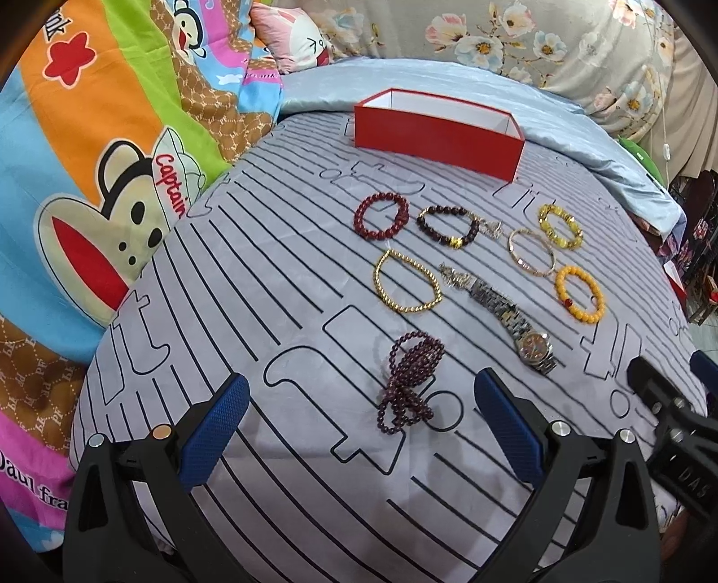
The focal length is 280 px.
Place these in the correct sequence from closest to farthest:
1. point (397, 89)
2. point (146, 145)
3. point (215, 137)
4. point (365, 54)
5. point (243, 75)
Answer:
point (146, 145) < point (215, 137) < point (397, 89) < point (243, 75) < point (365, 54)

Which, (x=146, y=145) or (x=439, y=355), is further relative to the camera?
(x=146, y=145)

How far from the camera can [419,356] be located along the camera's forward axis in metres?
0.160

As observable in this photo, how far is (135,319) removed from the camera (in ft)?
0.582

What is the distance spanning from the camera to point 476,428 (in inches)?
5.41

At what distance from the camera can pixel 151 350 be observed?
162 millimetres

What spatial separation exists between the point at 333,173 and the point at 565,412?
0.328 metres

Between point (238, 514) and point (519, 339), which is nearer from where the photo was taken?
point (238, 514)

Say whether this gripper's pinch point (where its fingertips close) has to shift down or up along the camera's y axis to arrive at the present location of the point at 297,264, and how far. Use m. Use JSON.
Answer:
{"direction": "up", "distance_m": 0.056}

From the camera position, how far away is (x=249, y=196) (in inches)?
11.02

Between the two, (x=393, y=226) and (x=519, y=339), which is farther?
(x=393, y=226)

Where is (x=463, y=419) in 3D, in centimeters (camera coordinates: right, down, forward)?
(6.2, 7.5, 14.2)

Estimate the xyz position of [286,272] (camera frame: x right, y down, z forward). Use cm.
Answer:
(-5.8, -1.5, 21.3)

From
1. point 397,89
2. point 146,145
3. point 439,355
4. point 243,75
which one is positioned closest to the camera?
point 439,355

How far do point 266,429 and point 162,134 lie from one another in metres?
0.318

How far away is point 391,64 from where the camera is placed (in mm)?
825

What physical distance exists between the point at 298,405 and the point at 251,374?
0.121ft

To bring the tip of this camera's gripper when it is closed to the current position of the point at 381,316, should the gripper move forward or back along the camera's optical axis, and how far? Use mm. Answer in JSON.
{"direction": "forward", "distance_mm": 57}

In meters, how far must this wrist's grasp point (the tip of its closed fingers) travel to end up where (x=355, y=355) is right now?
0.040

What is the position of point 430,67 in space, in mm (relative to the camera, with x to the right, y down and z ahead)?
(294, -924, 830)

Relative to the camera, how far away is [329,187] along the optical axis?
0.941 ft

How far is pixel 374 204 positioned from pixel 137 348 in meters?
0.256

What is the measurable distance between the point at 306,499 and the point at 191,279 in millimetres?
192

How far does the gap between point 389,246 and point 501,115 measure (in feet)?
1.255

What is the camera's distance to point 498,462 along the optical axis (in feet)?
0.402

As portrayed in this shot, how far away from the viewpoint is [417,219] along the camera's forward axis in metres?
0.248

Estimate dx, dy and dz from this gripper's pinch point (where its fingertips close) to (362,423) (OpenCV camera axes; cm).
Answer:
(0.2, 4.0, 1.3)
